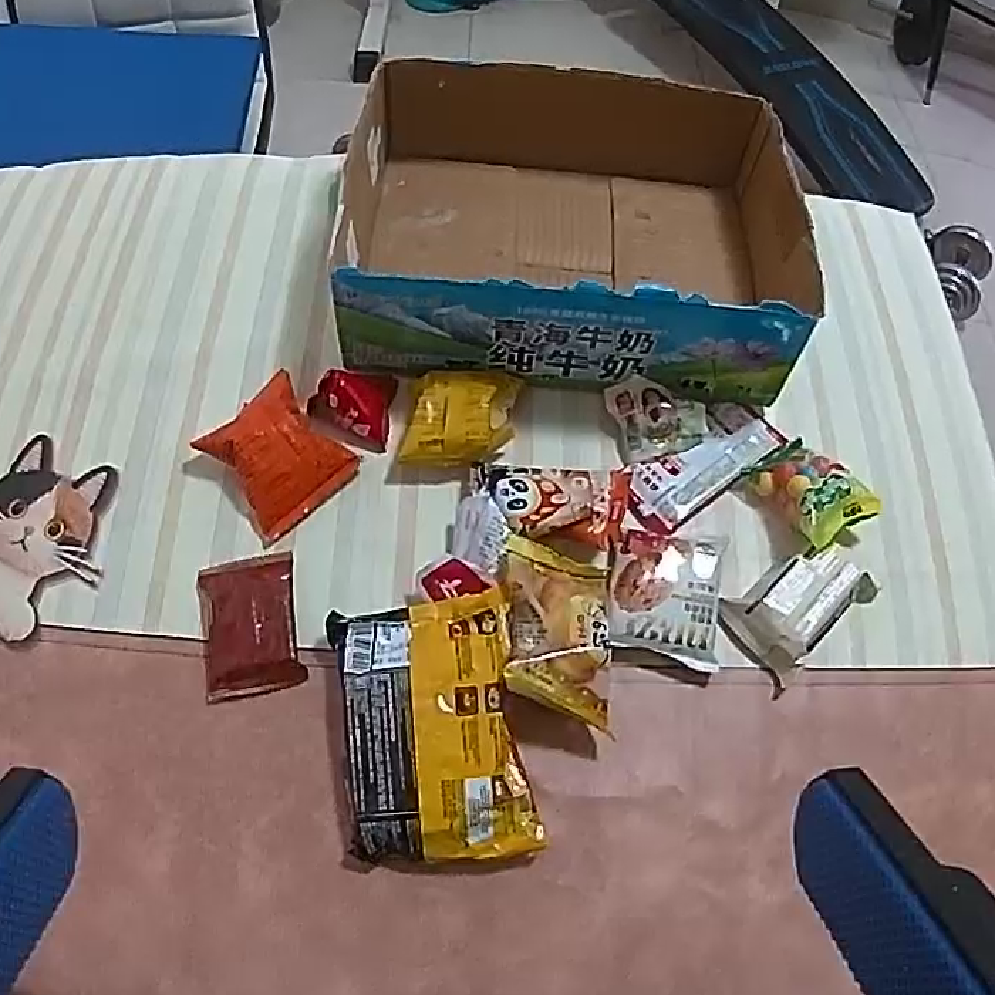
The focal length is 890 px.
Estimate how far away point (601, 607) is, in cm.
54.9
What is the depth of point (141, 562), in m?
0.579
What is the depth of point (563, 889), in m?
0.492
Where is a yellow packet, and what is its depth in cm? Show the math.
Location: (464, 415)
Opposite edges: (410, 417), (511, 417)
Size in the image = 511 - 410 = 101 px
Real size ≈ 7.1 cm
Distance from the camera = focal length * real size / size in the image = 890 * 7.1 / 101 = 62.6 cm
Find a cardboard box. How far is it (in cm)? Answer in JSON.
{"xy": [542, 222], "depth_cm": 71.2}
